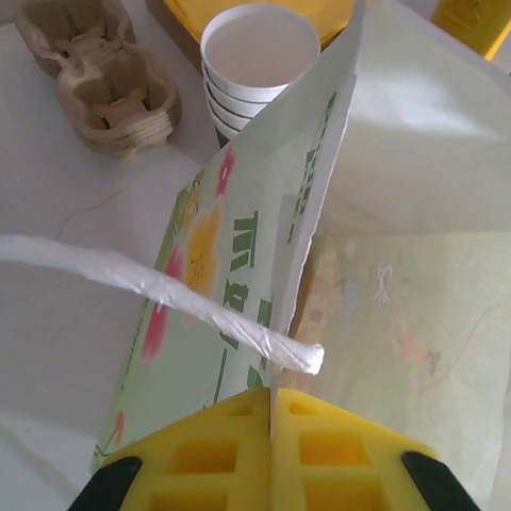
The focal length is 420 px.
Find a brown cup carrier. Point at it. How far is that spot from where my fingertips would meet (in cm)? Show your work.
Where the fingertips would meet: pixel (271, 410), depth ≈ 9.4 cm
Brown cup carrier: pixel (116, 91), depth ≈ 43.5 cm
Forward = object depth - fingertip depth = 43.5 - 9.4 = 34.1 cm
Right of the fingertips ≈ -15.6 cm
Down from the fingertips ≈ -20.6 cm
Total distance = √(forward² + right² + down²) = √(34.1² + (-15.6)² + (-20.6)²) = 42.8 cm
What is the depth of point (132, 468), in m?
0.060
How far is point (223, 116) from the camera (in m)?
0.329
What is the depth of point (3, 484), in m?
0.328
